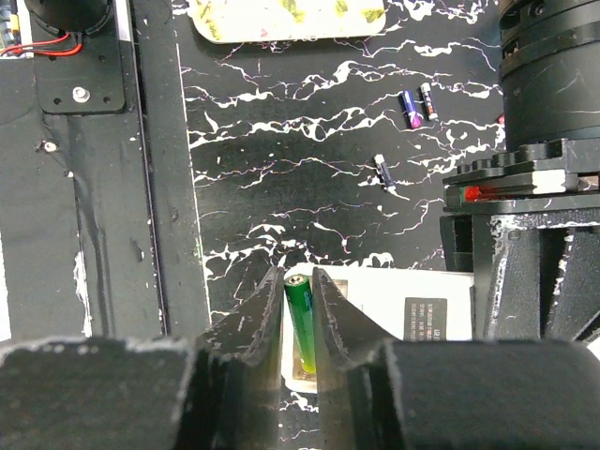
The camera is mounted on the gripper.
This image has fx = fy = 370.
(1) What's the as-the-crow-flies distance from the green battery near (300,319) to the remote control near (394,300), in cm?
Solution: 4 cm
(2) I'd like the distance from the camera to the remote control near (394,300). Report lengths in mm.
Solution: 147 mm
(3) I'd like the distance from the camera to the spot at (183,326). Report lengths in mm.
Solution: 351 mm
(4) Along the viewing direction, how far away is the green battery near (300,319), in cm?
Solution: 14 cm
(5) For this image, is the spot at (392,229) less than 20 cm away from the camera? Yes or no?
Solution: no
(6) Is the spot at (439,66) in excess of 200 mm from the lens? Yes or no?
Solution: yes
